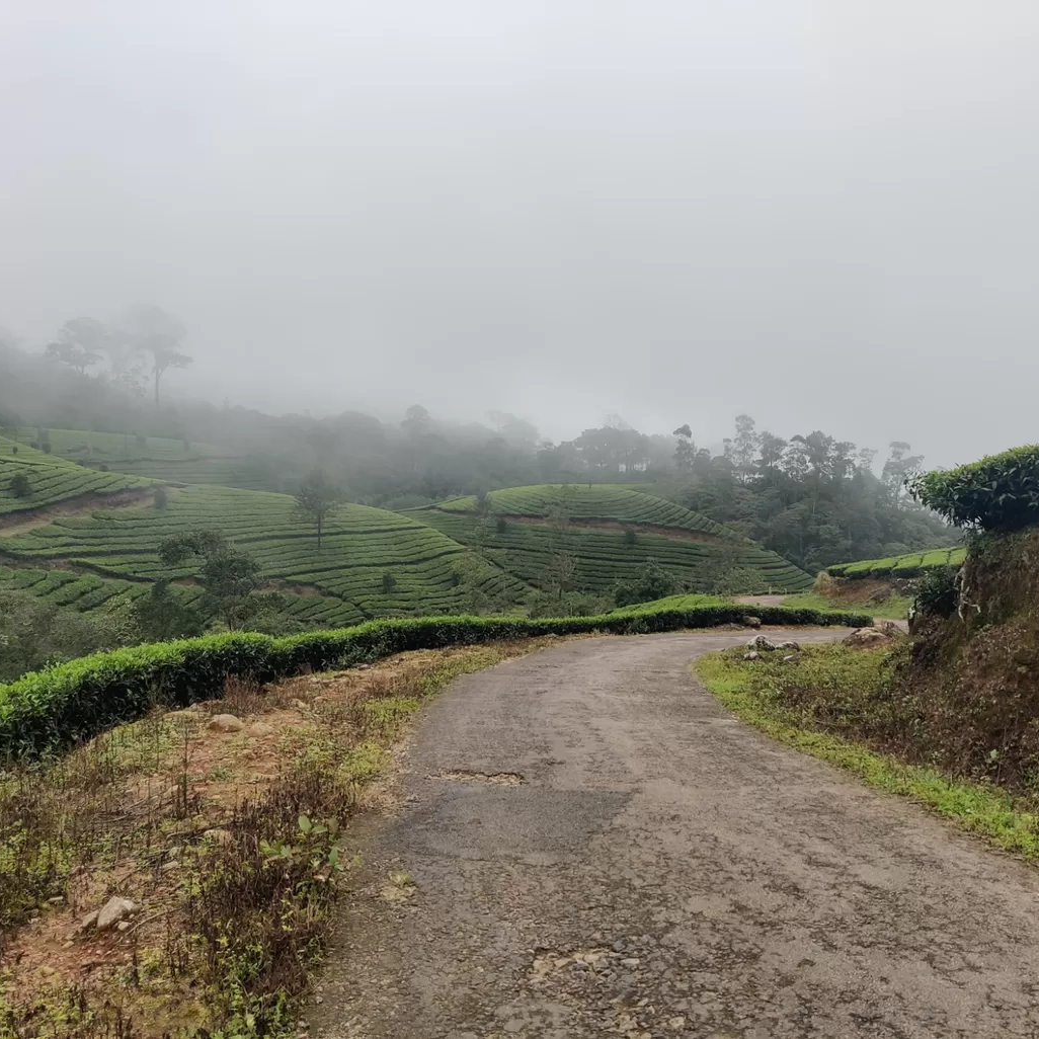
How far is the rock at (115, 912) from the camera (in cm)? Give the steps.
Opposite edges: (96, 927), (137, 905)
Actual span ≈ 27.5 cm
Span in the image = √((137 − 96)² + (927 − 905)²) = 47 px
Focal length ≈ 700 px
Depth = focal length × actual span ÷ span in the image = 700 × 27.5 ÷ 47 = 409.6 cm
